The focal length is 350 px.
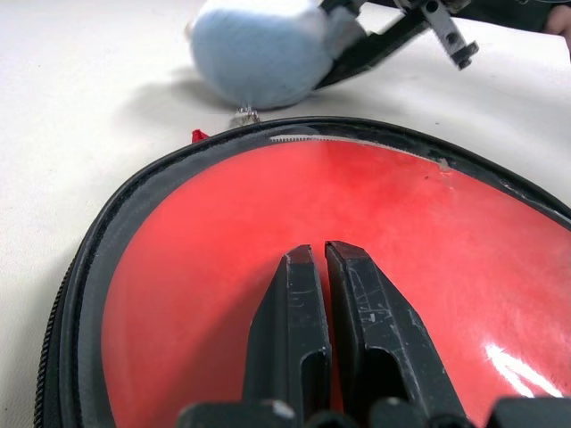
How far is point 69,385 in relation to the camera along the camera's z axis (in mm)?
77

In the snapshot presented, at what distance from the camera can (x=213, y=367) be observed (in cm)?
8.6

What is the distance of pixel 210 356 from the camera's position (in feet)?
0.288

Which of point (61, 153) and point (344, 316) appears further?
point (61, 153)

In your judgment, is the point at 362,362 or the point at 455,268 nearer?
the point at 362,362

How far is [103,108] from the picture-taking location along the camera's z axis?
0.205 metres

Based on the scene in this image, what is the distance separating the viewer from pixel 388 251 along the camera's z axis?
11.7 cm

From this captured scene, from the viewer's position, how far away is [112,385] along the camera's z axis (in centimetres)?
8.2

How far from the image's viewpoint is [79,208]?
0.147 m

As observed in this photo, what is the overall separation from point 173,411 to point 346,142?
129mm

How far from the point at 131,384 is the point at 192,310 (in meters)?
0.023

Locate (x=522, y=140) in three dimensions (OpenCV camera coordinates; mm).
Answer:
(145, -48, 213)

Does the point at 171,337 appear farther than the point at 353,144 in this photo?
No

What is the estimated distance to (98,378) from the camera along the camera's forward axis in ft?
0.269

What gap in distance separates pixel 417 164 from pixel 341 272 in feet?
0.327

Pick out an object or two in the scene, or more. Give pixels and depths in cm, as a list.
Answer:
- table tennis paddle [268,206]: 12.7 cm

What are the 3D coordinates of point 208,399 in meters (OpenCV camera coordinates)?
(-0.018, 0.042, 0.080)

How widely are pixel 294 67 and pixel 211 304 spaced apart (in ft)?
0.508
